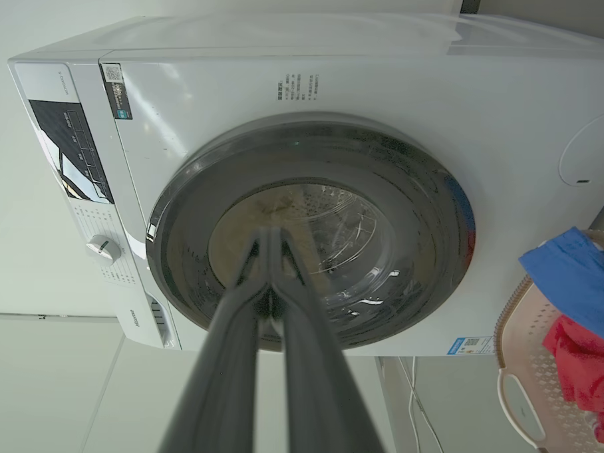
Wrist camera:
sensor-to-surface at column 372, row 129 distance:
37 centimetres.
range the surface at column 372, row 129 to the surface at column 483, row 370:
79 centimetres.
camera range to the surface at column 354, row 42:
42 centimetres.
